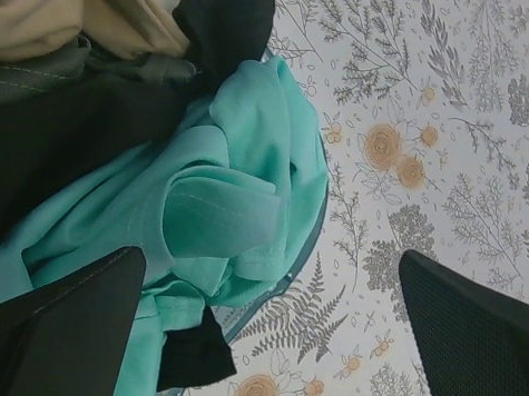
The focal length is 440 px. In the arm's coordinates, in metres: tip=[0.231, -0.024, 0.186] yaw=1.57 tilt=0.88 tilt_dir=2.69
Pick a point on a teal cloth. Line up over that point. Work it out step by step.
Teal cloth: pixel (219, 206)
Going straight down, the gripper lands at: (244, 250)
Gap right in the image ≈ -0.009 m
Gap up in the image ≈ 0.017 m
Image right, in the arm's axes = (cos(yaw), sin(yaw)) = (cos(1.57), sin(1.57)) = (0.001, 1.000)
Image up, in the arm's axes = (-sin(yaw), cos(yaw)) = (-1.000, 0.001)
Move = gap right * image right + gap up * image up = -0.009 * (0.001, 1.000) + 0.017 * (-1.000, 0.001) = (-0.017, -0.009) m
New position = tip + move = (0.231, -0.024) + (-0.017, -0.009) = (0.214, -0.033) m
Distance to move = sqrt((-0.017)^2 + (-0.009)^2) = 0.019 m
Lined up before the move (within 0.02 m)? 0.019 < 0.02, so yes
